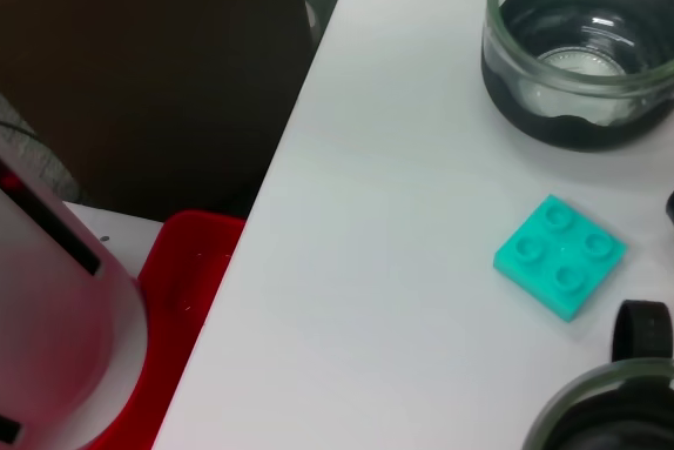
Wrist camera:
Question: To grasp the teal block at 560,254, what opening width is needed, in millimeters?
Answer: It's about 30 millimeters across.

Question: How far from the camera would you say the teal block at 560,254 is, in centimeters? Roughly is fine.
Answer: 23 centimeters from the camera.

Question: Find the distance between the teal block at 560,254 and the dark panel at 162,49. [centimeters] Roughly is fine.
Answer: Close to 70 centimeters.

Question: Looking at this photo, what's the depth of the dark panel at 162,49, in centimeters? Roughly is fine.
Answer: Depth: 83 centimeters.

